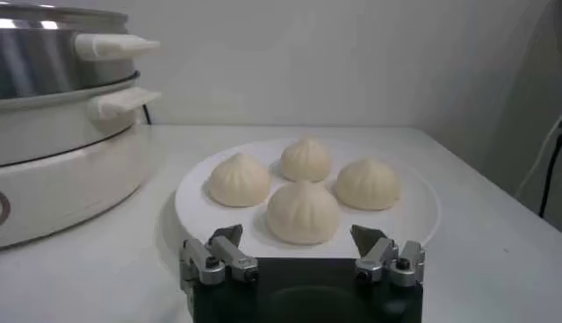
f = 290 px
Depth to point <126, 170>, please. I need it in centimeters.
36.1 centimeters.
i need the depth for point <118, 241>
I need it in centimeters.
31.8 centimeters.
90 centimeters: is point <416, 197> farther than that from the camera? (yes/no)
No.
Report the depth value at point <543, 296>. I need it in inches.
10.2 inches.
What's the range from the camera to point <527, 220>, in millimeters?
364 millimeters.
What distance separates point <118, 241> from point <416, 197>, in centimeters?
36.3 centimeters.
